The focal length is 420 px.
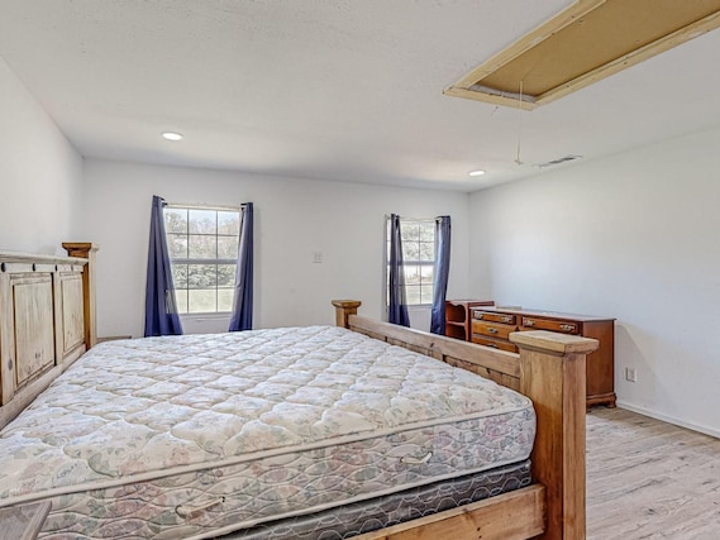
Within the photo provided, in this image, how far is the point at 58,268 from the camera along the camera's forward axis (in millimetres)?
2173

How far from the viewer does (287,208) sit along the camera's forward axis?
14.9 ft

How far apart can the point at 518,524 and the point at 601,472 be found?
1.39 meters

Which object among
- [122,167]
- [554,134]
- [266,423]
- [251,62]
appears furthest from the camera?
[122,167]

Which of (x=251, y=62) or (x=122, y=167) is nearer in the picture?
(x=251, y=62)

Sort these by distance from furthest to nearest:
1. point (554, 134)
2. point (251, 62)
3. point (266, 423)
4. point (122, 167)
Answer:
point (122, 167), point (554, 134), point (251, 62), point (266, 423)

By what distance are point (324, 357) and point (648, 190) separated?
3.06 m

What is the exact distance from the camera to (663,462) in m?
2.56

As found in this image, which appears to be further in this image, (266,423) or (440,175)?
(440,175)

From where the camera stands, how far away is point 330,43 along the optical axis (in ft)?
6.09

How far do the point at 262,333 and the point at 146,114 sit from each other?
1.64 meters

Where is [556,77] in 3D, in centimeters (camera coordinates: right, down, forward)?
(104, -102, 221)

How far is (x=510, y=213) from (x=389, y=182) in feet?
4.85

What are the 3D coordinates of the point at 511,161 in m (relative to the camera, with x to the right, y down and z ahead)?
(1.43, -1.02, 3.91)

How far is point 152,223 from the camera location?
3.90 m

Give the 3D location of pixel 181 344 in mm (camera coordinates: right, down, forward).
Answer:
(-1115, 467, 2594)

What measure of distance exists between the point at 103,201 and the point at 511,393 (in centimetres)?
388

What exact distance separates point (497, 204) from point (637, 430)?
287cm

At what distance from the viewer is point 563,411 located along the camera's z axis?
1.42m

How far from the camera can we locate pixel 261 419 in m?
1.28

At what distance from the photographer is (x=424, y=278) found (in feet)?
17.7

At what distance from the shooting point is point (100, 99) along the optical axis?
2.45 metres

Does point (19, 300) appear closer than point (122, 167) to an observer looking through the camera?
Yes
